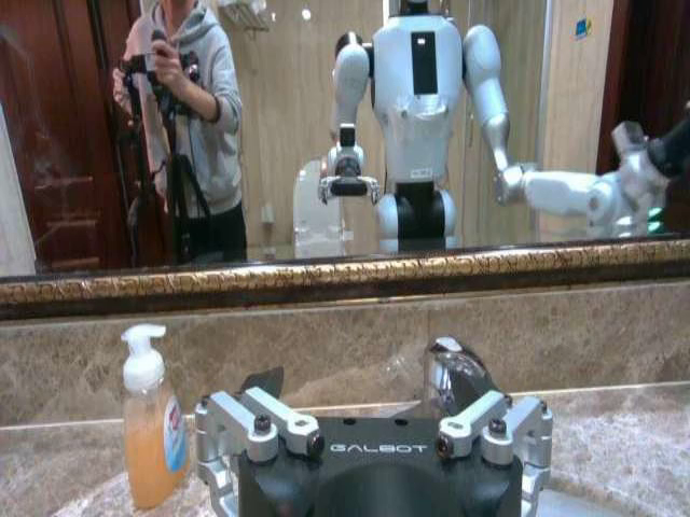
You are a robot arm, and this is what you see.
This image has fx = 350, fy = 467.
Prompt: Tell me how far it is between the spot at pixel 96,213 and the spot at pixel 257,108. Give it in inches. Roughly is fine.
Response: 48

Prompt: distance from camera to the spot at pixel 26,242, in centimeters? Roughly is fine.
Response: 92

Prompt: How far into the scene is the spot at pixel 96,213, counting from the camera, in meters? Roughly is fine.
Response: 1.55

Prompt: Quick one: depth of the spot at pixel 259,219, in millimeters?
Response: 2561

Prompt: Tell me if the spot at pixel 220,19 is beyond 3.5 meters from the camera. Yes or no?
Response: no

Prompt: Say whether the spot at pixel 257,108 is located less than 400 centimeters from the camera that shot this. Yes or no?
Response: yes

